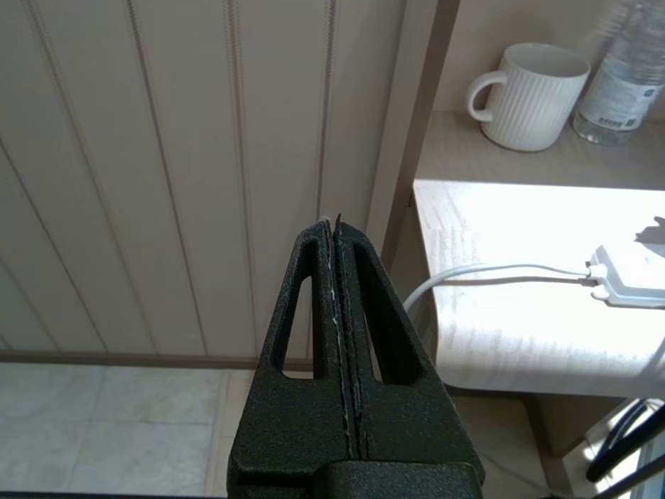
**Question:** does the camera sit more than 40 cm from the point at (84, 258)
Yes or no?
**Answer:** Yes.

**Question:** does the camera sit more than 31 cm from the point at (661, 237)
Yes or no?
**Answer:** Yes.

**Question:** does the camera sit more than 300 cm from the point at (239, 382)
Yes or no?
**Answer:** No.

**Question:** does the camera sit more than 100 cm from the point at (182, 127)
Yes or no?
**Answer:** No.

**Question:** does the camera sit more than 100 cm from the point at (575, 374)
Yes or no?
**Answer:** No.

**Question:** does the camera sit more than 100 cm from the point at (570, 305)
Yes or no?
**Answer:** No.

